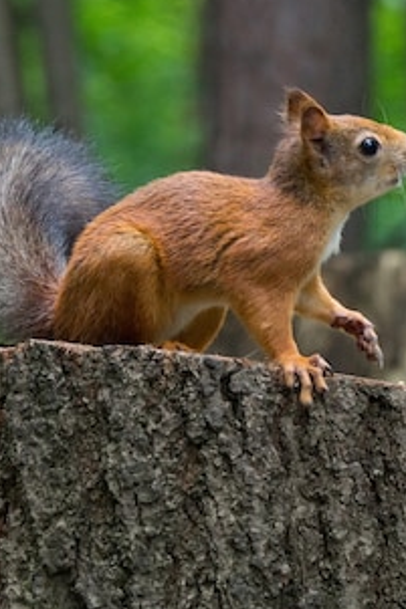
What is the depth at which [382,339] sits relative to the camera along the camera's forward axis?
619cm

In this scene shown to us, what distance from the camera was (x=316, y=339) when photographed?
243 inches

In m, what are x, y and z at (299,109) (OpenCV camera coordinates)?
(0.18, -0.36, 3.25)

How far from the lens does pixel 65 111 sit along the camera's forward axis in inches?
390

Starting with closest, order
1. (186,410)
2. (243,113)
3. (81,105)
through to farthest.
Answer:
1. (186,410)
2. (243,113)
3. (81,105)

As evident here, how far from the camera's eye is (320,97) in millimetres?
7440

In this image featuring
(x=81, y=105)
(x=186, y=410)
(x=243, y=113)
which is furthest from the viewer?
(x=81, y=105)

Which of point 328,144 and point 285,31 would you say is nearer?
point 328,144

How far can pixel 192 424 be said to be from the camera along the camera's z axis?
9.50ft

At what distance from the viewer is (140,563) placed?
115 inches

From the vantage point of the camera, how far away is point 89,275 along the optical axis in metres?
3.11

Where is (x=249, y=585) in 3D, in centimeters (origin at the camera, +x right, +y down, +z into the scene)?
(8, 46, 292)

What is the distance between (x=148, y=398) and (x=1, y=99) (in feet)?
24.1

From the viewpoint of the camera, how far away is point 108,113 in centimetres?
1355

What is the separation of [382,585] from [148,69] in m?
11.9

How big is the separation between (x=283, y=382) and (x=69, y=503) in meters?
0.40

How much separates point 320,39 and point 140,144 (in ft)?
17.6

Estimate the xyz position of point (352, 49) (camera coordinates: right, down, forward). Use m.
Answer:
(0.64, -1.10, 7.62)

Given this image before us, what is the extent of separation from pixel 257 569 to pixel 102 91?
11399 mm

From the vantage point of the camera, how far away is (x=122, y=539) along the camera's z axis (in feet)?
9.58

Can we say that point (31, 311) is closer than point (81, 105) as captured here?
Yes

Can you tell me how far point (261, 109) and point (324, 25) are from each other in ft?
1.52

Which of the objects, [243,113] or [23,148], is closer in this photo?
[23,148]
